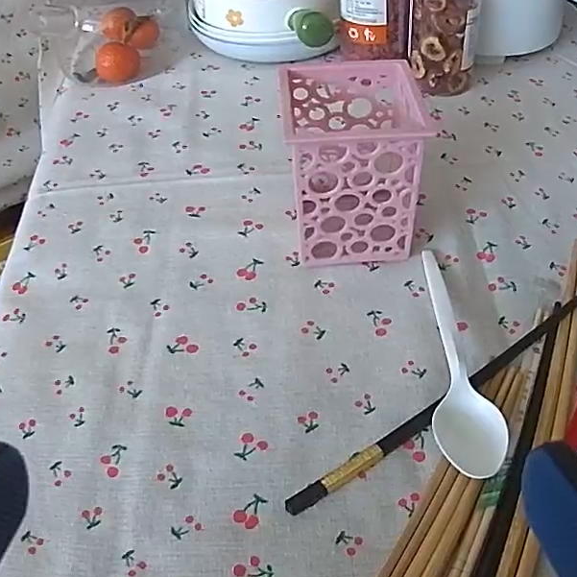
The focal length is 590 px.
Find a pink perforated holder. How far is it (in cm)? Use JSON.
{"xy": [344, 198], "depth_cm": 31.9}
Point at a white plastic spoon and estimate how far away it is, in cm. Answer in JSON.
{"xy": [471, 437], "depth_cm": 26.4}
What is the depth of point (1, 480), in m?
0.093
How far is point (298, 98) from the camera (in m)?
0.343
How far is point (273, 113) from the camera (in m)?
0.467
